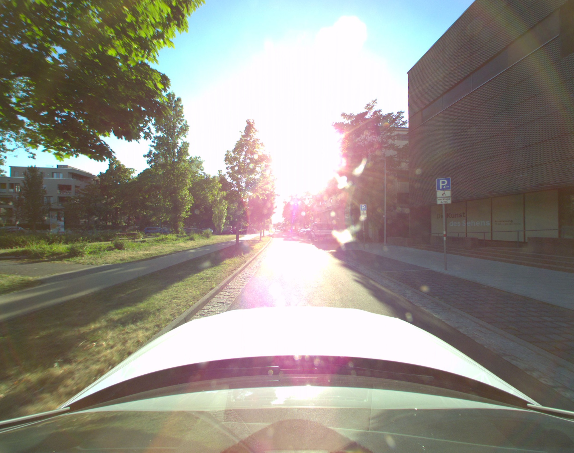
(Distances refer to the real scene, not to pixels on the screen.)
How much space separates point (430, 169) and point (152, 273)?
65.9ft

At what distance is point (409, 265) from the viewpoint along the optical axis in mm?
8319

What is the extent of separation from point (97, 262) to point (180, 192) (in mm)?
23902

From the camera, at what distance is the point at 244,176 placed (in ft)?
37.3

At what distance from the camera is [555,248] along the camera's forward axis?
317 inches

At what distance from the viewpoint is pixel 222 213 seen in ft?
118

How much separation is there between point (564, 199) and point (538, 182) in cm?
129

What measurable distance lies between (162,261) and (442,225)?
18.7 metres

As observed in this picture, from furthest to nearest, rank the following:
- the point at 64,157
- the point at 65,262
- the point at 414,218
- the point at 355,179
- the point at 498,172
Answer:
the point at 355,179, the point at 414,218, the point at 498,172, the point at 65,262, the point at 64,157

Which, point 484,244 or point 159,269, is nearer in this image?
point 159,269

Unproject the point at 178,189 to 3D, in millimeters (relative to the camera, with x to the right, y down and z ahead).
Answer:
(-15713, -4993, 29940)

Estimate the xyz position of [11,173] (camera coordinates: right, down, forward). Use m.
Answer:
(-67.79, -12.28, 52.01)

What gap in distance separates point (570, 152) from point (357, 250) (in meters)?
10.4

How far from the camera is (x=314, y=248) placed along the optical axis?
16.6 metres

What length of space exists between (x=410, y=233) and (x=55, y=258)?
22.6 metres

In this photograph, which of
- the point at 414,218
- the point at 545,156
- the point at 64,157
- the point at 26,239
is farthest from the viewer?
the point at 414,218

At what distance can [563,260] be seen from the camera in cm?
737

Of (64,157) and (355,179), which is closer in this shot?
(64,157)

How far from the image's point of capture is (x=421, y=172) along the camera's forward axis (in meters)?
17.7

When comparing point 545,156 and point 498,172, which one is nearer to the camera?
point 545,156

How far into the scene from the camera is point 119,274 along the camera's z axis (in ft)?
21.2

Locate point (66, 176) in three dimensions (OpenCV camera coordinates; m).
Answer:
(-56.07, -12.04, 53.72)

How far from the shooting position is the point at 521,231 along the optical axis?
1154cm
